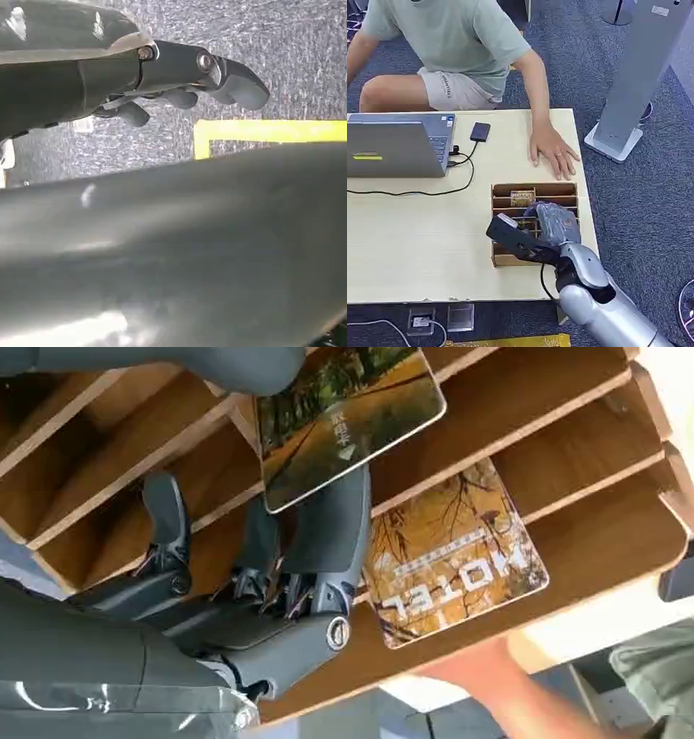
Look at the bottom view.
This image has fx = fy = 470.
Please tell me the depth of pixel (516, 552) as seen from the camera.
5.4 inches.
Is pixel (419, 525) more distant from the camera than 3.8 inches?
Yes.
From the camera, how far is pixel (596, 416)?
6.0 inches.
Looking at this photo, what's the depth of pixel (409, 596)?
5.9 inches.
